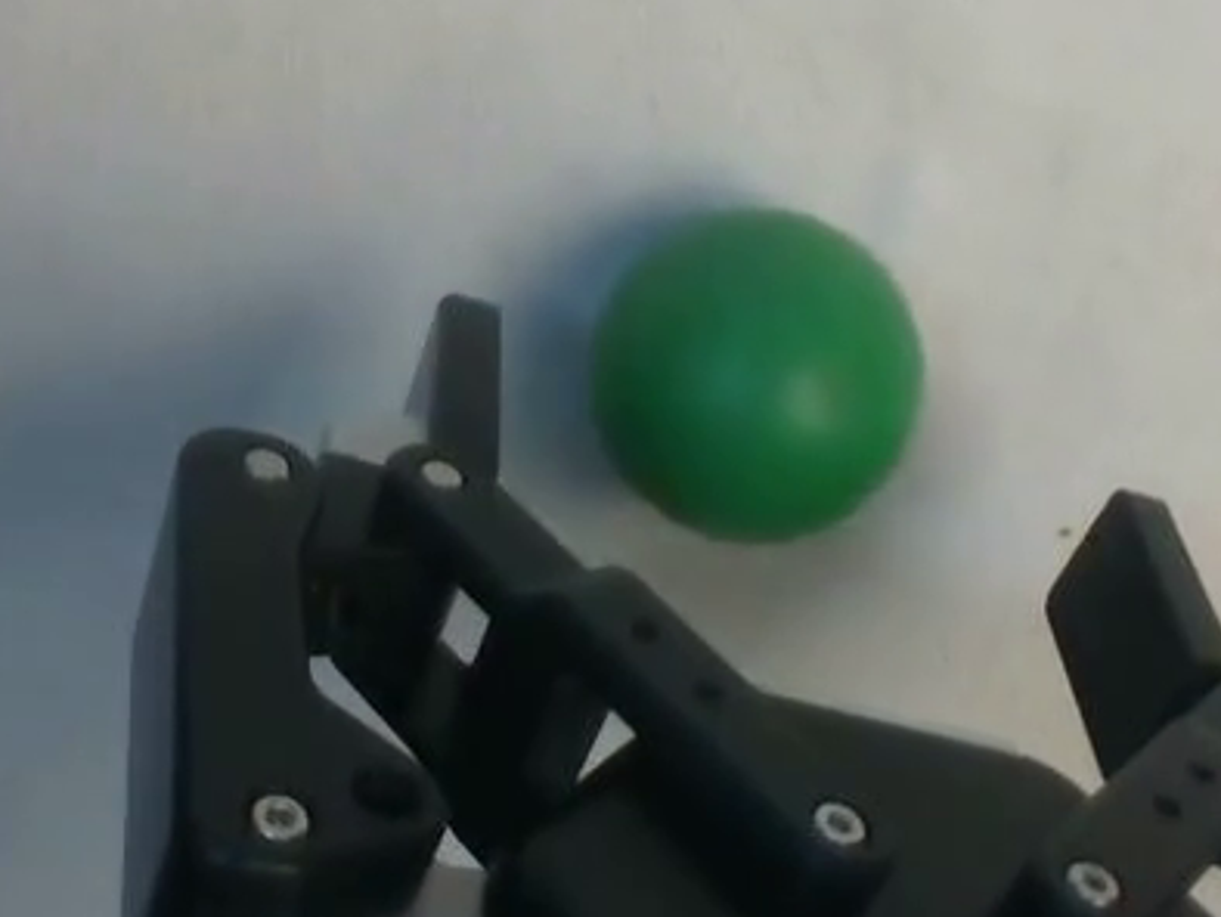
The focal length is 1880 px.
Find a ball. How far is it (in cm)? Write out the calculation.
Position in the image: (760, 370)
Edge pixels: (590, 374), (921, 374)
Apparent size = 921 - 590 = 331 px
Physical size ≈ 4.4 cm
Depth = focal length * physical size / apparent size = 1880 * 4.4 / 331 = 25.0 cm
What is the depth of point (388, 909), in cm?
14.7
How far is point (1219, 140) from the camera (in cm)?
26.4
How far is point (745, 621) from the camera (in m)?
0.311
